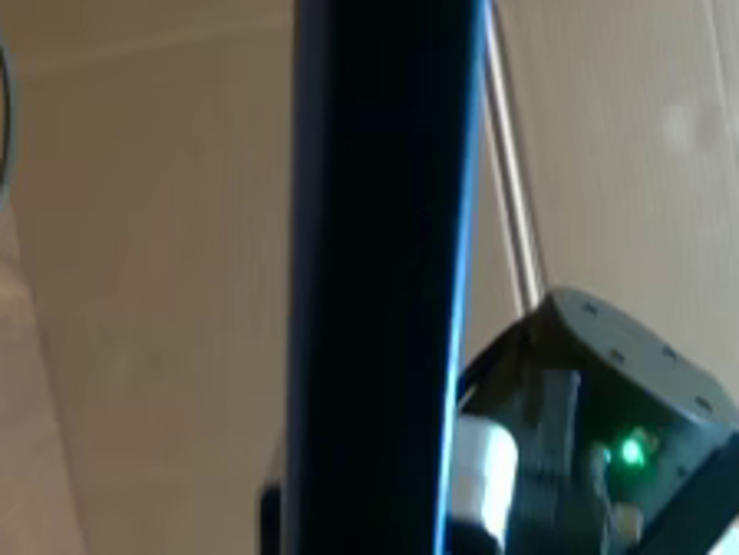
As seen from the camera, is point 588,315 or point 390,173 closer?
point 390,173

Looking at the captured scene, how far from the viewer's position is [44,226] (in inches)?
36.87

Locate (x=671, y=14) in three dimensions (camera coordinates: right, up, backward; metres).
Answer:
(0.255, 0.223, -0.928)

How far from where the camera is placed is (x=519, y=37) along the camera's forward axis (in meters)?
0.928

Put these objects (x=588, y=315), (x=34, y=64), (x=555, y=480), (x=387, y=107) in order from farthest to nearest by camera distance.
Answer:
(x=34, y=64)
(x=588, y=315)
(x=555, y=480)
(x=387, y=107)

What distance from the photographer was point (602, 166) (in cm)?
93.9

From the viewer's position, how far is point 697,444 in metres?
0.270

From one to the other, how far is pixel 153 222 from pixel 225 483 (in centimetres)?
24.3

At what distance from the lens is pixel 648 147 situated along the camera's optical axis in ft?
3.077

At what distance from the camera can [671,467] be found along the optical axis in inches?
10.69

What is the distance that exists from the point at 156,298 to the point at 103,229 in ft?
0.253

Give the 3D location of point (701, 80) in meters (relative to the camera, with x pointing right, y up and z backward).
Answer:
(0.281, 0.168, -0.933)

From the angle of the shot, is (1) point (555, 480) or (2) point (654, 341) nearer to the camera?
(1) point (555, 480)

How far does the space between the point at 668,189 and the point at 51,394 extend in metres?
0.568

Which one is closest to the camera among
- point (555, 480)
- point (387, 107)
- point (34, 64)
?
point (387, 107)

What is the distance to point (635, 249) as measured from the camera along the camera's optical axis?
37.26 inches

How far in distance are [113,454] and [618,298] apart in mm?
469

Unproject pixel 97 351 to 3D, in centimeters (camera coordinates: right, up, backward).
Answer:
(-24.5, -6.6, -94.7)

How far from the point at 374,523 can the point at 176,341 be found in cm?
90.7

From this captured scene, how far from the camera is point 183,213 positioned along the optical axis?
93.9cm

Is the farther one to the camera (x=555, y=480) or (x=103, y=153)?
(x=103, y=153)

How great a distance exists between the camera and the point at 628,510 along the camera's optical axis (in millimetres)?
273

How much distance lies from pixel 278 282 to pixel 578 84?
310 mm
